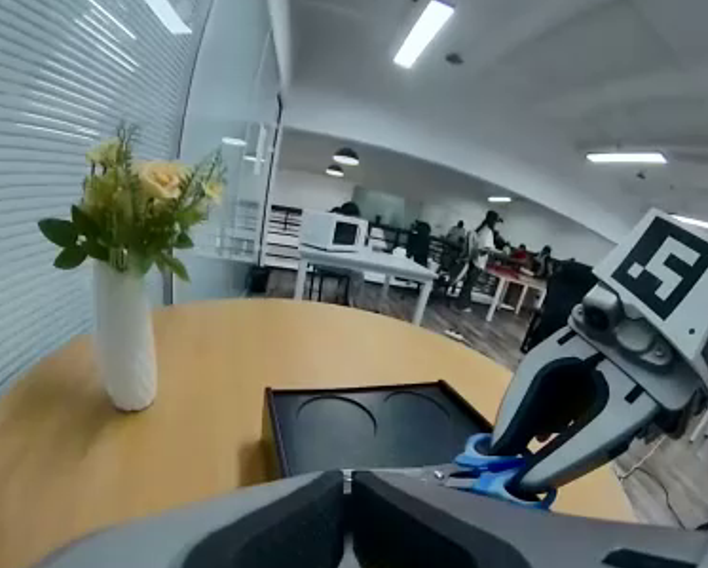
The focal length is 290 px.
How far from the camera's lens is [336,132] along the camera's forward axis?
412.4 centimetres

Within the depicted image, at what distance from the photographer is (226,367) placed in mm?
449

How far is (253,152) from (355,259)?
4.855ft

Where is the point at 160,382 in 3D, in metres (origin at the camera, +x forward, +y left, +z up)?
(0.363, 0.294, -0.141)

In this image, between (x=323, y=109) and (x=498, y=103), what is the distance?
8.808 ft

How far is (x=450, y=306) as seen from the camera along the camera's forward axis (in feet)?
14.93

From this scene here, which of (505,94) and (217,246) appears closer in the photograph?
(217,246)

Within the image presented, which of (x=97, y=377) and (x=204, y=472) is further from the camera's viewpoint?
(x=97, y=377)

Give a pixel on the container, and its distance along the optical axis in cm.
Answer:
[361,426], 27.6 cm

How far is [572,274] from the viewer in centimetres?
207.1

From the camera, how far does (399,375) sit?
551 millimetres

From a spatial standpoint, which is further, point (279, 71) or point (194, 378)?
point (279, 71)

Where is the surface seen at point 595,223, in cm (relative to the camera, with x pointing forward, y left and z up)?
(498.4, -489.4, 141.2)

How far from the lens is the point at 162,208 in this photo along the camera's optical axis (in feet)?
0.78

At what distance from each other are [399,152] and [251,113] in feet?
9.08

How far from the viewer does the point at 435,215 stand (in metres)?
5.28

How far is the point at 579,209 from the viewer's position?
15.933 feet

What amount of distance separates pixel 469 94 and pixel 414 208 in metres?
2.08
